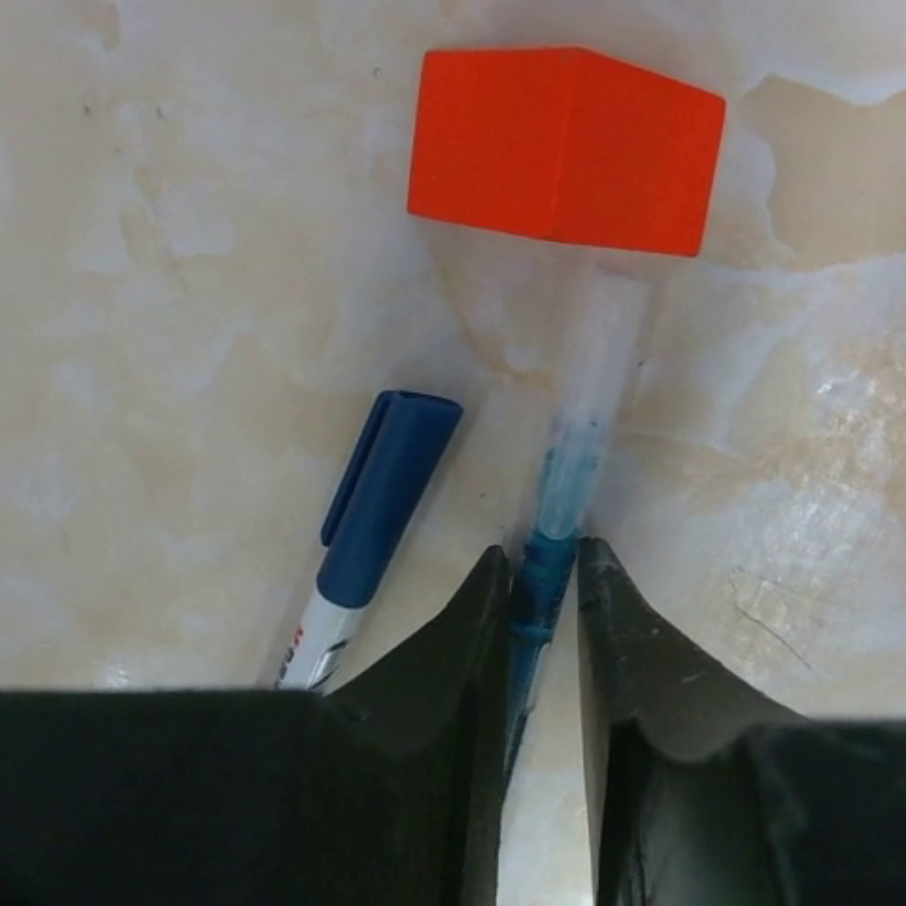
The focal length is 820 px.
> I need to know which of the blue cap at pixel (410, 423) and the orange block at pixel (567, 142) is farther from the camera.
The blue cap lies farther out.
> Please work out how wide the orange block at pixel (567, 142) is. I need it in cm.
About 2.4 centimetres, judging by the image.
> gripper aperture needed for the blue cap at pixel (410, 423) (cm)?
Approximately 1.4 centimetres.
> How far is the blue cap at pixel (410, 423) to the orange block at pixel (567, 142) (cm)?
My estimate is 5.2 centimetres.
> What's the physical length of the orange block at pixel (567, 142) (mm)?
Around 47 millimetres, longest side.
